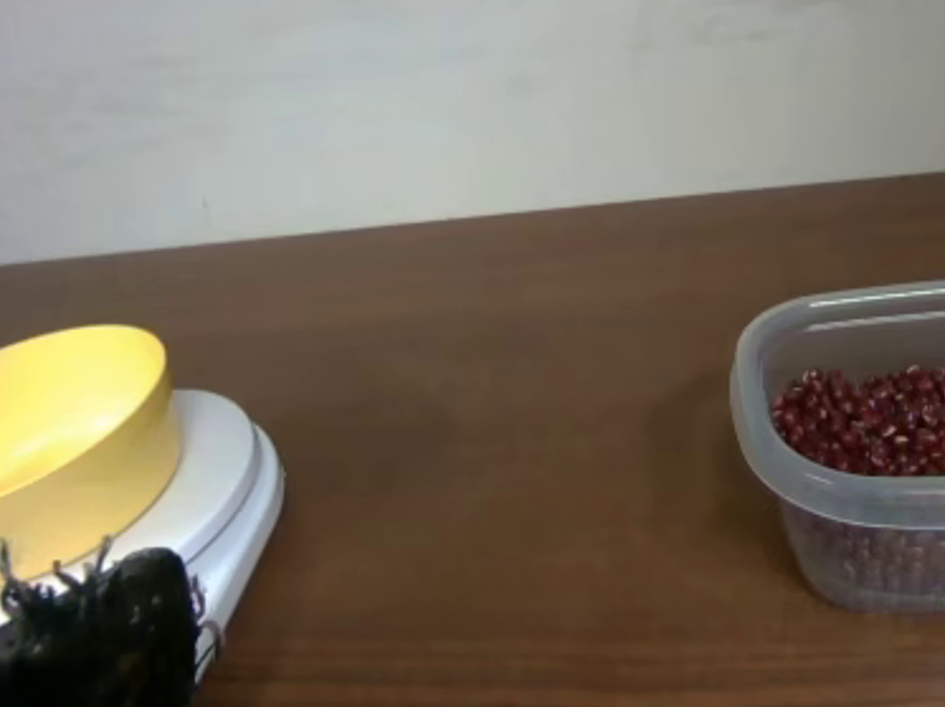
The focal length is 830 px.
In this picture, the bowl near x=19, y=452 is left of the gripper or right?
I'm going with left.

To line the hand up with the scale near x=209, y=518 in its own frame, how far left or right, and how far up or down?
Shift 15.1 cm left and 13.9 cm down.

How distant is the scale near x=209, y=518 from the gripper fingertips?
About 27.4 cm.

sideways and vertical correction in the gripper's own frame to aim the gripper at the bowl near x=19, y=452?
Move the gripper 25.0 cm left and 13.6 cm down.

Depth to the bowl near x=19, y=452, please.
It's roughly 35.2 cm from the lens.

